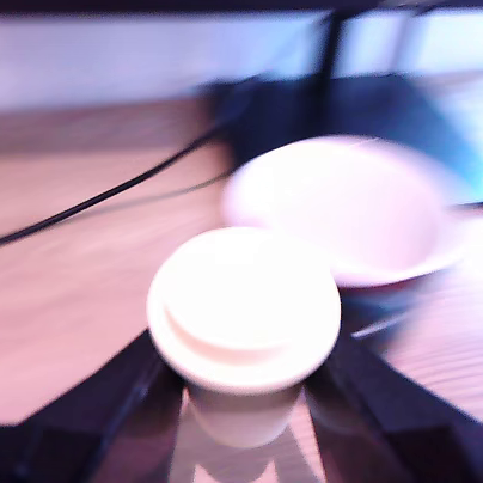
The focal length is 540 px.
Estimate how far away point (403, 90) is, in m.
0.479
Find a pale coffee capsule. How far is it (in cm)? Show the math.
Location: (244, 310)
Edge pixels: (154, 278), (311, 372)
Size in the image = sqrt((311 - 154)^2 + (372 - 278)^2) = 183 px
True size ≈ 3.1 cm
Distance = focal length * true size / size in the image = 540 * 3.1 / 183 = 9.1 cm
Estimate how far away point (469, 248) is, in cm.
32.0
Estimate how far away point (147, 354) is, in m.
0.103
